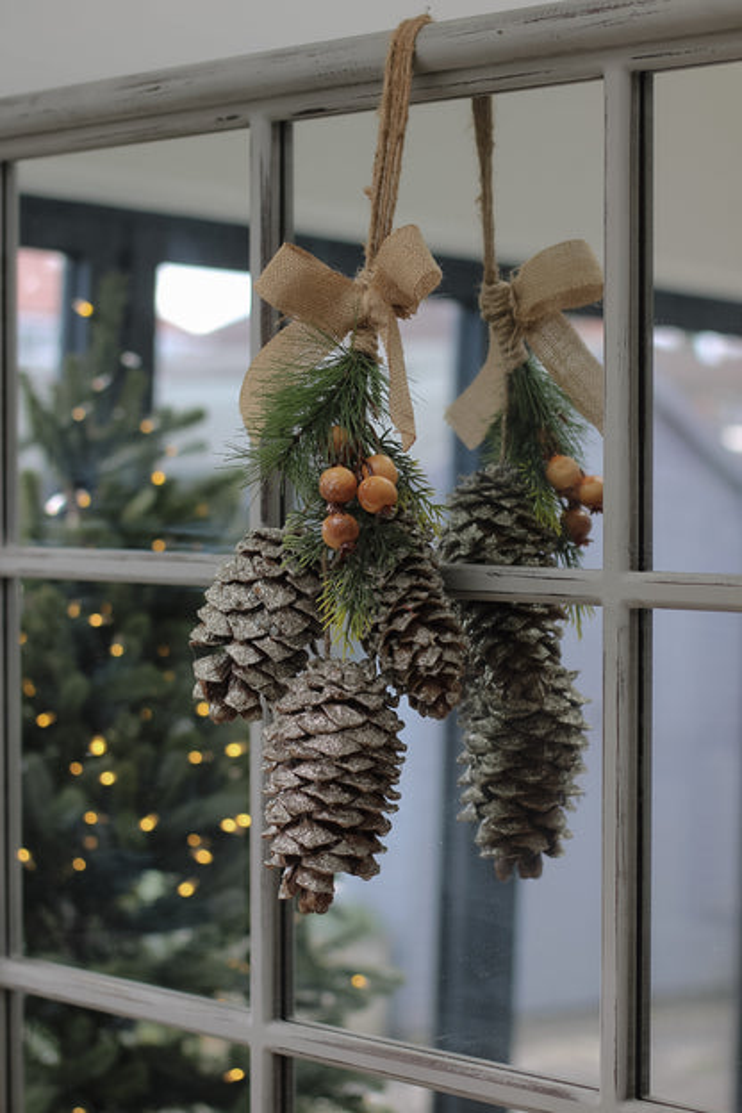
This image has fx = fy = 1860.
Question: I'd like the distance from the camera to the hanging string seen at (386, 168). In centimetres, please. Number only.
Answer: 80

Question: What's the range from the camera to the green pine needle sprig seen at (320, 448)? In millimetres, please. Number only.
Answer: 781

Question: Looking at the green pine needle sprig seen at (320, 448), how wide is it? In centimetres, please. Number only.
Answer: 7

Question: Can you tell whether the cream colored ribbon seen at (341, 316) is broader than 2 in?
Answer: Yep.

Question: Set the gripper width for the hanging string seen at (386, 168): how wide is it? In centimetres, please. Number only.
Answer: 1

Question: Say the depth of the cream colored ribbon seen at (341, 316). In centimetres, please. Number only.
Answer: 80

